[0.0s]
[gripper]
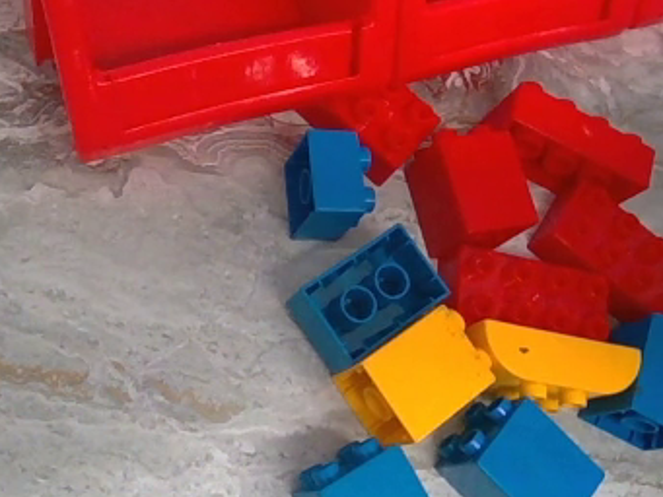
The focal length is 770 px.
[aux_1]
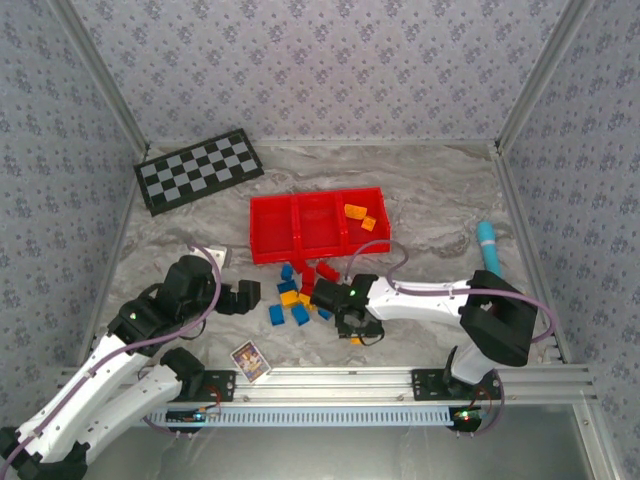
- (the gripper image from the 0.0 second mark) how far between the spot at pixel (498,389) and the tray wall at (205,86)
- 15 centimetres
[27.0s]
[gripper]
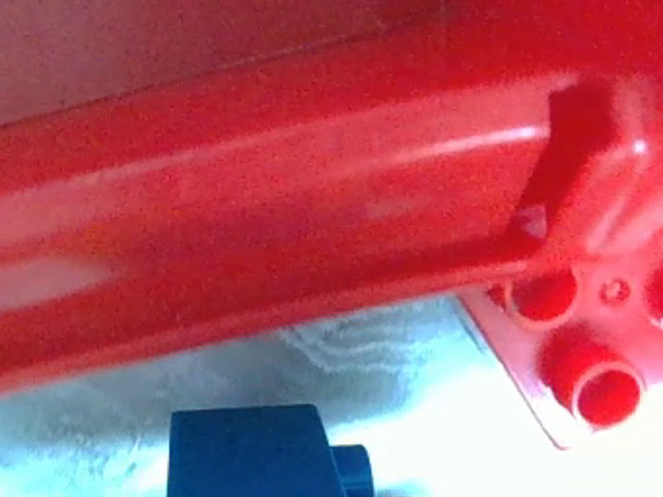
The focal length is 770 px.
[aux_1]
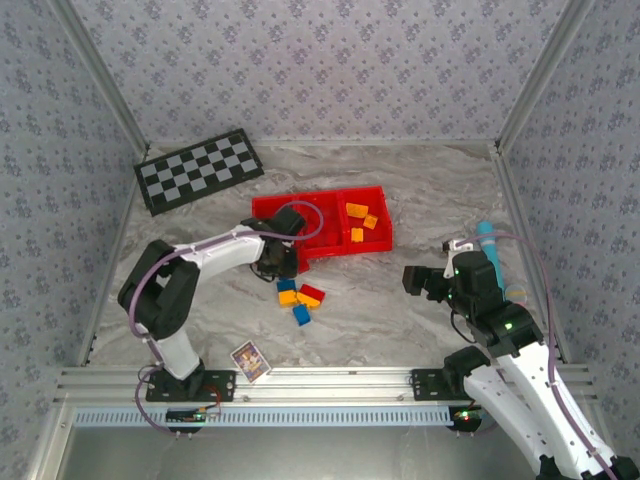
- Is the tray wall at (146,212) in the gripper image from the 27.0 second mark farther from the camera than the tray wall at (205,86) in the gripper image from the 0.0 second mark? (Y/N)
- N
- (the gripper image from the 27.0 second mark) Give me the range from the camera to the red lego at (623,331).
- 9 centimetres
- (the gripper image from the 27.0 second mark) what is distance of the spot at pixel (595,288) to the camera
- 9 centimetres
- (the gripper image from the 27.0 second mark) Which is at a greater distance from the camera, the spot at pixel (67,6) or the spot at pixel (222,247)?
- the spot at pixel (67,6)
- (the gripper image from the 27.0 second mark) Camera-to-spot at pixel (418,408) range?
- 11 centimetres
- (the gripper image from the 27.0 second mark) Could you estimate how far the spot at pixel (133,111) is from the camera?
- 8 centimetres
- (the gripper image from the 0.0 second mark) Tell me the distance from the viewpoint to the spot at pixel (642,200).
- 35 centimetres
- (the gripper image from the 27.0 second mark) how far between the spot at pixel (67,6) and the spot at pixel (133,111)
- 3 centimetres
